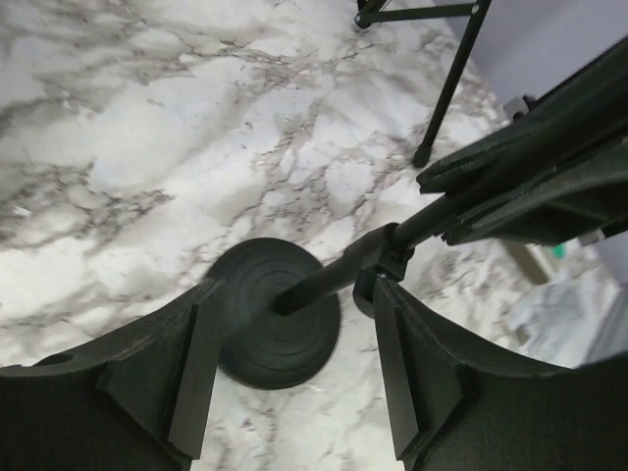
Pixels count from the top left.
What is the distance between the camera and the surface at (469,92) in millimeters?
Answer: approximately 580 mm
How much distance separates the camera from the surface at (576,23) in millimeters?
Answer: approximately 537 mm
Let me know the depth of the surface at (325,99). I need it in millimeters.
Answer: approximately 409 mm
